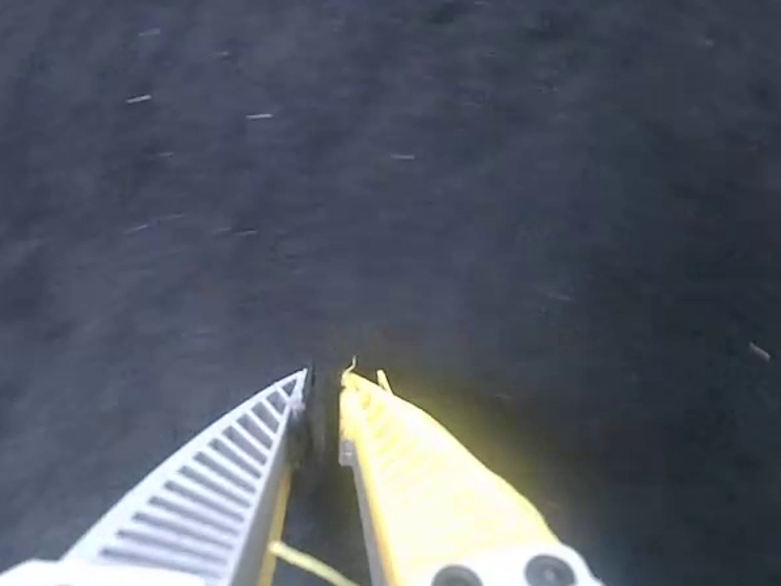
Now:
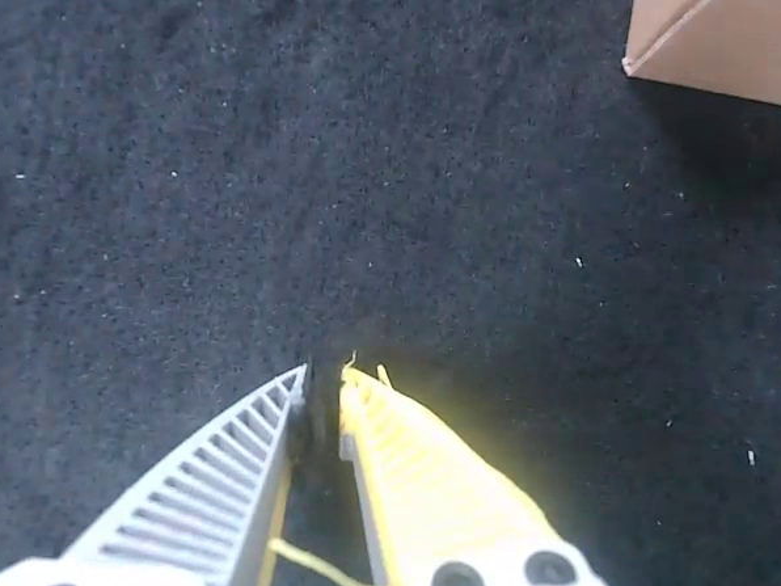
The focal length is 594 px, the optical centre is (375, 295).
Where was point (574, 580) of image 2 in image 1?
on the gripper
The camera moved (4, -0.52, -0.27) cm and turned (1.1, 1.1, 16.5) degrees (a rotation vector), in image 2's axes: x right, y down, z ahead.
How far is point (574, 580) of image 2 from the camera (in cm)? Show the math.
Same point in image 1: it moves with the camera, so can't triangulate
Depth by eye ≈ 7.7 cm
